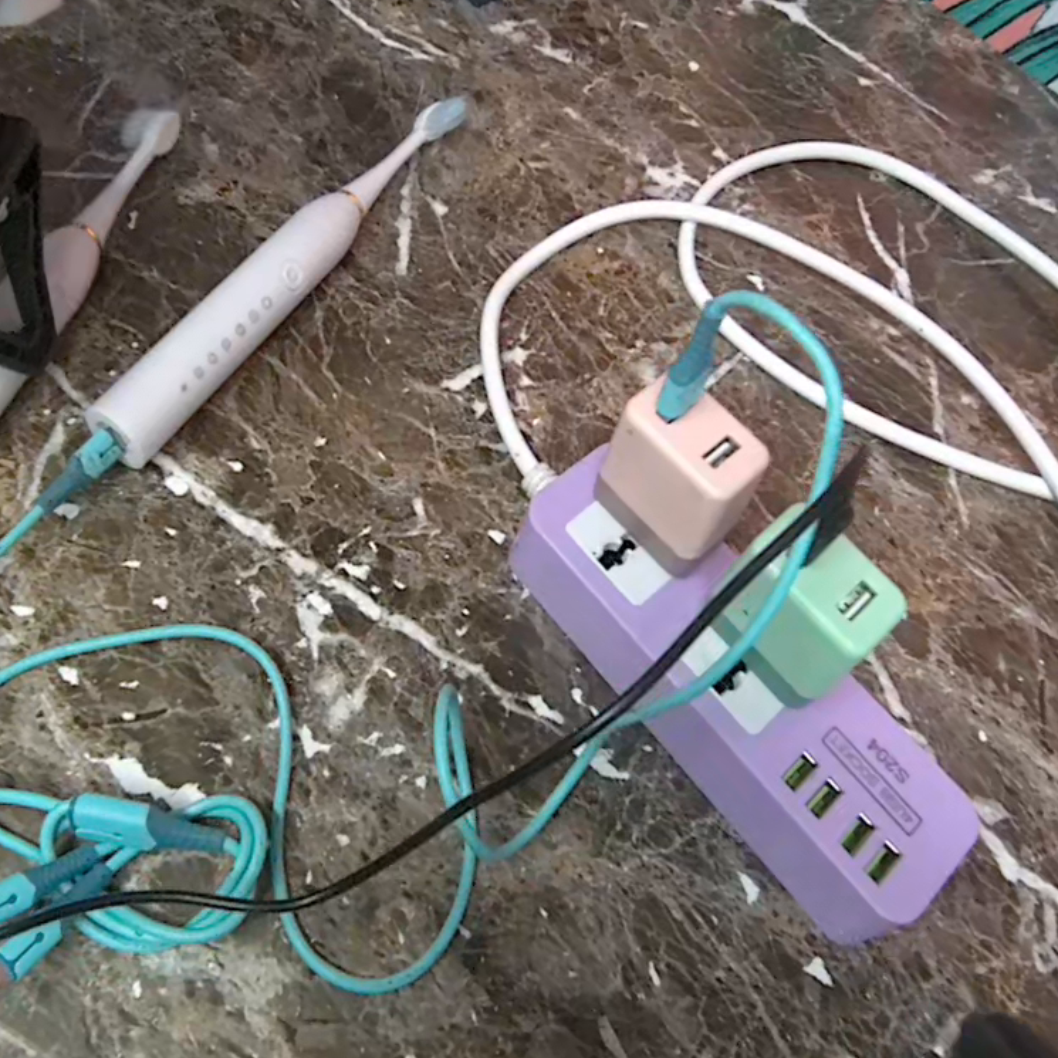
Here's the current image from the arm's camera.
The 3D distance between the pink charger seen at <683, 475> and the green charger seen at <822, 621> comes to 5.2 cm.
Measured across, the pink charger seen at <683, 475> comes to 4.3 cm.
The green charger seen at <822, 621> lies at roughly 25.3 cm from the camera.
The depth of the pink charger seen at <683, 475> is 26.8 cm.
